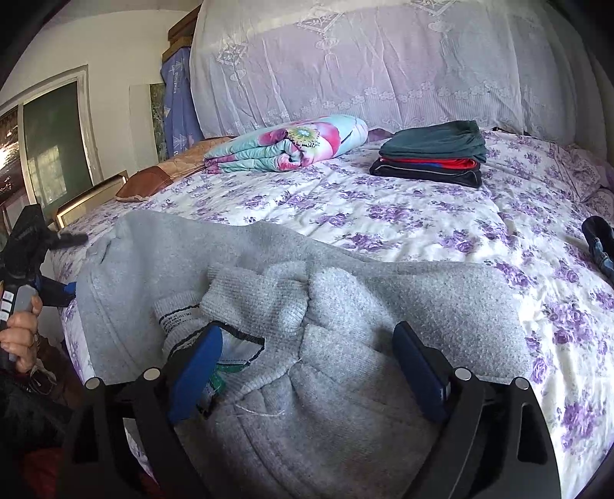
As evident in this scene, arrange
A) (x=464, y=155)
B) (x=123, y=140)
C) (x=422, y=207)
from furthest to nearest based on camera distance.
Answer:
(x=123, y=140) → (x=464, y=155) → (x=422, y=207)

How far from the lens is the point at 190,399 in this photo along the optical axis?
0.222 feet

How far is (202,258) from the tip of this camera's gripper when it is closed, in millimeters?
133

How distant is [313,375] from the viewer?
106 mm

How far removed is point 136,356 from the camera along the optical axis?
0.394ft

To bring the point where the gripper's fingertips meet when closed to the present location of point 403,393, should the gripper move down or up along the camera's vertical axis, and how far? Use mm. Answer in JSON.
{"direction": "down", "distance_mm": 25}

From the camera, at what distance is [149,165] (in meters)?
1.400

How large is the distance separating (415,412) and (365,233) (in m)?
0.215

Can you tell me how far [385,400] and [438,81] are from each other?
2.905ft

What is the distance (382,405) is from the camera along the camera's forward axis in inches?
3.57

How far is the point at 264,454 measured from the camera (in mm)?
77

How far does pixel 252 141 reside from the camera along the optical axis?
591 mm

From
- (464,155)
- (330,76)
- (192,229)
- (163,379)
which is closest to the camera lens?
(163,379)

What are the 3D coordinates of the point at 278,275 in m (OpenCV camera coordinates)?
(-0.019, 0.009, 0.154)

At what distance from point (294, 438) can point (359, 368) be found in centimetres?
4.6

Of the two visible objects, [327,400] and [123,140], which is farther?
[123,140]

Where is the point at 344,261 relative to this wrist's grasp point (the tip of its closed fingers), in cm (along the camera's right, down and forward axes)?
(2.5, -3.6, 4.0)

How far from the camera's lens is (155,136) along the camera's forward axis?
1.353 metres

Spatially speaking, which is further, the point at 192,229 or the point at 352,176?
the point at 352,176

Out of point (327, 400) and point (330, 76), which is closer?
point (327, 400)

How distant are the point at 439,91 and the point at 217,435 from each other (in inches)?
36.51

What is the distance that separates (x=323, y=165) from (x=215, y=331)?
54.5 cm

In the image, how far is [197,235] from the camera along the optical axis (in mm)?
231

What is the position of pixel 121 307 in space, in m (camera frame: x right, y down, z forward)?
(-0.170, 0.041, 0.161)

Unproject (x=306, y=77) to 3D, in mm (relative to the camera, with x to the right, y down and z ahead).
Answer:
(-8, -743, 739)

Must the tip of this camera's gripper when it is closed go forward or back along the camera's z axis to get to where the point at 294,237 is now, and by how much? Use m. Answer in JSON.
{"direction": "forward", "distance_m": 0.079}

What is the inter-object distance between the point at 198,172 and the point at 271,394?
2.665 feet
